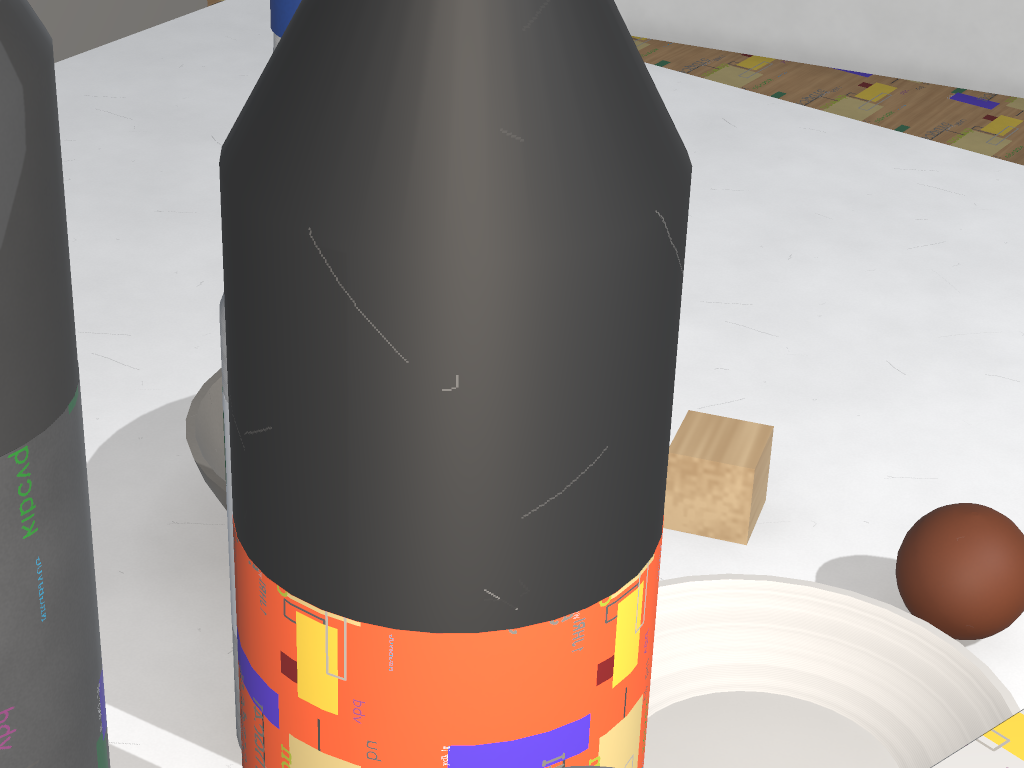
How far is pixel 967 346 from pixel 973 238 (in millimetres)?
104

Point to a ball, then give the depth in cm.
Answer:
(963, 570), 62.8 cm

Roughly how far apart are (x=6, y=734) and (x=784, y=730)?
238 mm

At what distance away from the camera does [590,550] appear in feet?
1.28

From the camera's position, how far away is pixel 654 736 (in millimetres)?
600

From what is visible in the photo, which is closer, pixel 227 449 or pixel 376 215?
pixel 376 215

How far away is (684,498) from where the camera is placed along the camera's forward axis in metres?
0.69

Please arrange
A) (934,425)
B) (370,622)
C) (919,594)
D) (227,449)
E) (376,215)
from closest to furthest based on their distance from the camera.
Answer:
(376,215) → (370,622) → (227,449) → (919,594) → (934,425)

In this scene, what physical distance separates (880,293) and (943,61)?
2179mm

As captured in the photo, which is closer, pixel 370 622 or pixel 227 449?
pixel 370 622

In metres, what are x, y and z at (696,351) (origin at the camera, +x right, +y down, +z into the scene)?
(0.073, -0.013, 0.815)

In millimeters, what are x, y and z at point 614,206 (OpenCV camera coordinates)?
(18, -31, 359)

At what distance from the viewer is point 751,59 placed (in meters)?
3.04

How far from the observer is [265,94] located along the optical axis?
370 mm

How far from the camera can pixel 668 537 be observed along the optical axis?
69.9 cm

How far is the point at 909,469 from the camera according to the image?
0.74 metres

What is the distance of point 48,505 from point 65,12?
78.6cm

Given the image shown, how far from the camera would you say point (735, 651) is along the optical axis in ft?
2.06
